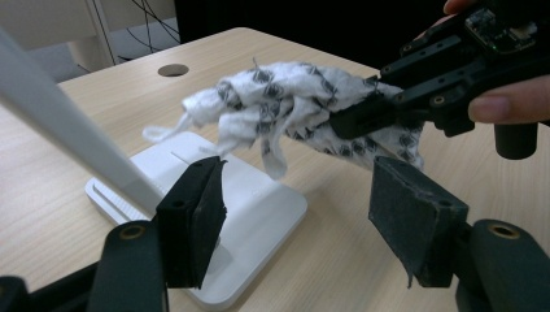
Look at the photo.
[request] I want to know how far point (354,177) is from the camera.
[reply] 29.6 cm, roughly.
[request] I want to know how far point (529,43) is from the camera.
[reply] 13.8 cm, roughly.
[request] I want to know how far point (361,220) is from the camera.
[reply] 25.5 cm, roughly.
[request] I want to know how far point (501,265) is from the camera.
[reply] 5.3 cm, roughly.
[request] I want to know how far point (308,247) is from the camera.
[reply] 23.2 cm, roughly.
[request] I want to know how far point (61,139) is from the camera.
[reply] 8.1 cm, roughly.
